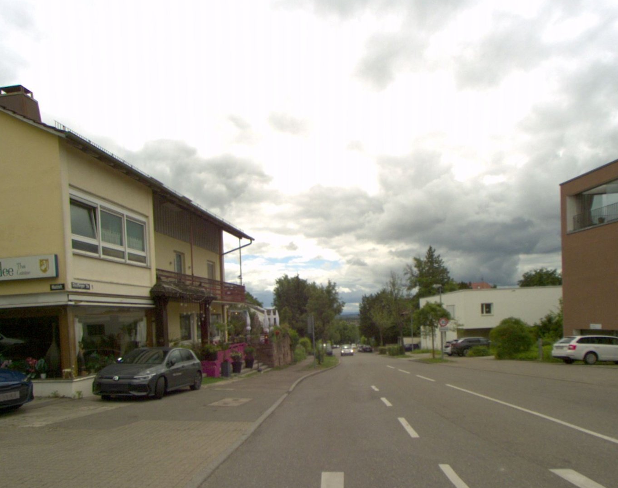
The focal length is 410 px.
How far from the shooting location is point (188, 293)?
16.9 meters

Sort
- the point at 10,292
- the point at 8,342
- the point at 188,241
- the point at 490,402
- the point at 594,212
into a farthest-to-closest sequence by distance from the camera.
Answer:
the point at 594,212, the point at 188,241, the point at 8,342, the point at 10,292, the point at 490,402

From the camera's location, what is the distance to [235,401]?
36.6 feet

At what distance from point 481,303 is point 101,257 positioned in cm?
4577

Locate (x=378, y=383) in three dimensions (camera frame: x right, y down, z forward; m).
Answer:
(2.62, 5.28, 15.04)

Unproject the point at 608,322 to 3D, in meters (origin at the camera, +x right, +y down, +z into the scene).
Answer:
(17.45, 4.58, 23.84)

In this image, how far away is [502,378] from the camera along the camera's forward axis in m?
15.8

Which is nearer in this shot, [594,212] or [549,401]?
[549,401]

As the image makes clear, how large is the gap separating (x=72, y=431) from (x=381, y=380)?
11.8 meters

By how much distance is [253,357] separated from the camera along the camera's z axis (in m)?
22.3

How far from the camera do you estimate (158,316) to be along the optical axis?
15183 millimetres

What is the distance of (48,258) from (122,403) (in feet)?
14.3

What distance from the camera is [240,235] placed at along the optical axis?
2443 centimetres

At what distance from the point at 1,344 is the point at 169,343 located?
5.66 metres

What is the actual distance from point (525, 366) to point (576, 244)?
10.1 metres

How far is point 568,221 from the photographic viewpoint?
91.3ft

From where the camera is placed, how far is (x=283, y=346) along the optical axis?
98.4 feet

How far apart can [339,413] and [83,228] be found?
41.3ft

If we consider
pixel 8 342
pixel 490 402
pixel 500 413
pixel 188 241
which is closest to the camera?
pixel 500 413

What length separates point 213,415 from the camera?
875cm

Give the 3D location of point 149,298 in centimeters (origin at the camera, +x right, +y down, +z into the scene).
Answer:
(-579, 199, 1489)

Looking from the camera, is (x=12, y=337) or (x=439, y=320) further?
(x=439, y=320)

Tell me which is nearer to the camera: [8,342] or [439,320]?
[8,342]
